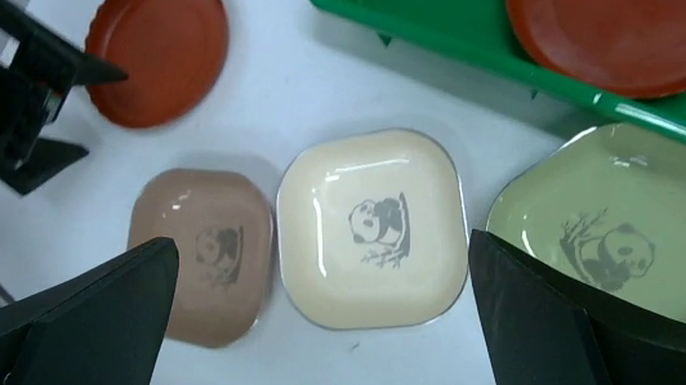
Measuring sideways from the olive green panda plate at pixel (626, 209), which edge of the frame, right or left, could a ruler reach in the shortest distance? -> right
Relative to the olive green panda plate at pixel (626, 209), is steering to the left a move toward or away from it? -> away from
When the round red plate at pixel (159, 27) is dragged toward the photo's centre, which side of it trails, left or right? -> left
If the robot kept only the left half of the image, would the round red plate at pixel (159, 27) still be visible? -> yes
